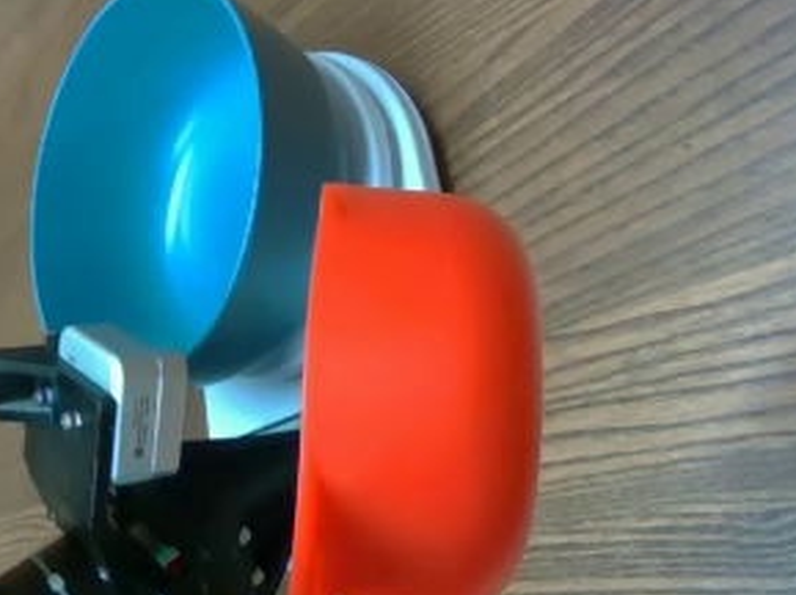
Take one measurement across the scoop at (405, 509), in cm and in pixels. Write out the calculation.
Actual size: about 2.9 cm
Opposite edges: (299, 502), (530, 519)
Size in the image = sqrt((530 - 299)^2 + (519 - 502)^2) = 232 px
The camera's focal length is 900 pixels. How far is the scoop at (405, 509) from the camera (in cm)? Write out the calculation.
Depth = focal length * actual size / size in the image = 900 * 2.9 / 232 = 11.2 cm
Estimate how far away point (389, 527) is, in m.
0.10
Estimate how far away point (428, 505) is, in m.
0.10
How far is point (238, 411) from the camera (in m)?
0.41
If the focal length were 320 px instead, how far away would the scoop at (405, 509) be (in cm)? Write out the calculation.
Depth = focal length * actual size / size in the image = 320 * 2.9 / 232 = 4.0 cm
